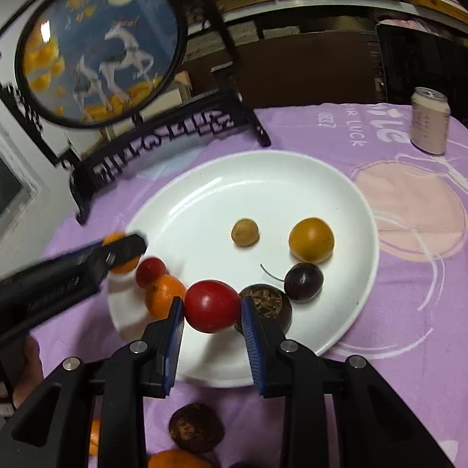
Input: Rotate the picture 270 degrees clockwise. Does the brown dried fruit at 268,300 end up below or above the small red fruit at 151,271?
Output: above
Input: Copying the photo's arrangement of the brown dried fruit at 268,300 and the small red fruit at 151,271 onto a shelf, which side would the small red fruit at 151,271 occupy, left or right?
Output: left
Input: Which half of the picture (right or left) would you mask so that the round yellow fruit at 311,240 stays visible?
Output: left
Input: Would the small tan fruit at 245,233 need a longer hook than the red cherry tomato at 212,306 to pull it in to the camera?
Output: yes
